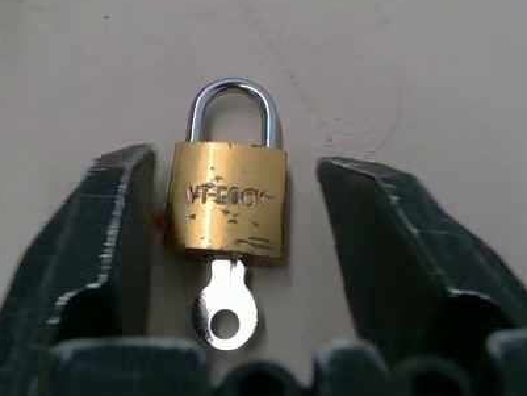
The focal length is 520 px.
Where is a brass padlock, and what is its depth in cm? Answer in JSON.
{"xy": [225, 217], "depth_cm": 9.9}
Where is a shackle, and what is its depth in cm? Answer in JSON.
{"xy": [228, 86], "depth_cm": 11.7}
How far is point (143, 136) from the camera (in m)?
0.117
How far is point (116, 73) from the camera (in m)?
0.123
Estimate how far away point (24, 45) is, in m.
0.125
